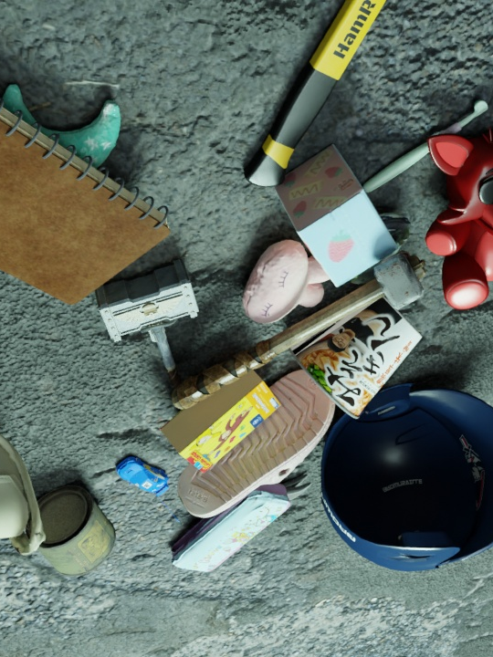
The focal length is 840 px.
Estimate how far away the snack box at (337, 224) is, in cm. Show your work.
Edges: (300, 164), (367, 270)
Physical size parallel to the image plane ~ 12.9 cm
Size in the image = sqrt((367 - 300)**2 + (270 - 164)**2) = 125 px
Depth = focal length * physical size / size in the image = 840 * 12.9 / 125 = 86.7 cm
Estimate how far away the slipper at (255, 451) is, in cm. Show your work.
Edges: (191, 514), (321, 388)
Physical size parallel to the image plane ~ 23.0 cm
Size in the image = sqrt((321 - 191)**2 + (514 - 388)**2) = 181 px
Depth = focal length * physical size / size in the image = 840 * 23.0 / 181 = 106.7 cm
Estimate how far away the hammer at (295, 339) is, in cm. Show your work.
Edges: (173, 402), (423, 263)
Physical size parallel to the image plane ~ 31.4 cm
Size in the image = sqrt((423 - 173)**2 + (402 - 263)**2) = 286 px
Depth = focal length * physical size / size in the image = 840 * 31.4 / 286 = 92.2 cm
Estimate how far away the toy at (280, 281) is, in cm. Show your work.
Edges: (247, 280), (328, 280)
Physical size parallel to the image plane ~ 9.1 cm
Size in the image = 328 - 247 = 81 px
Depth = focal length * physical size / size in the image = 840 * 9.1 / 81 = 94.4 cm
